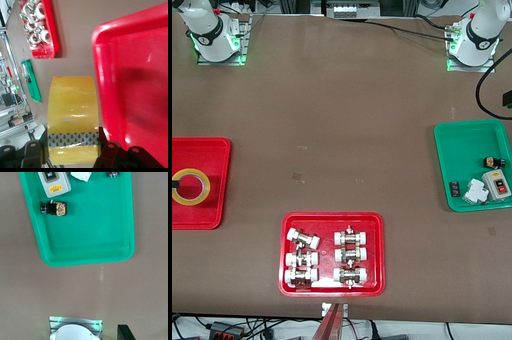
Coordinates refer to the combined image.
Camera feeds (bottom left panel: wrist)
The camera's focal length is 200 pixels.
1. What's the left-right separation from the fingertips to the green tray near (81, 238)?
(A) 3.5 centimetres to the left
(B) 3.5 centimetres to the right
B
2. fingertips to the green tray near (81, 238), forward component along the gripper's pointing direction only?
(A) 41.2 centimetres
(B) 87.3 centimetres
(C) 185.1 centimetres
A
